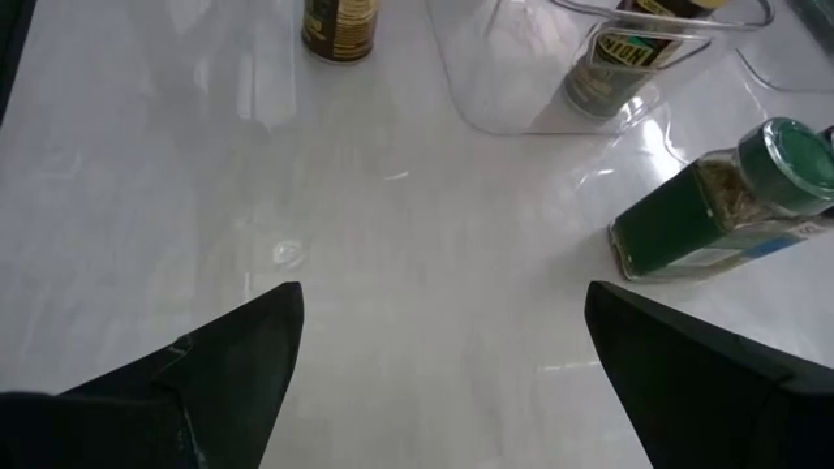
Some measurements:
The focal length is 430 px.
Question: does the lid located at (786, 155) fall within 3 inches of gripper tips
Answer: no

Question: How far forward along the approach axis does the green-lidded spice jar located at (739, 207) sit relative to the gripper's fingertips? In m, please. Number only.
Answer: 0.089

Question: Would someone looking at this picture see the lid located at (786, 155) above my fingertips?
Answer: yes

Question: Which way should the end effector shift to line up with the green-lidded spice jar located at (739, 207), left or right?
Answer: right

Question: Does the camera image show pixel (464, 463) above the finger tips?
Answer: no

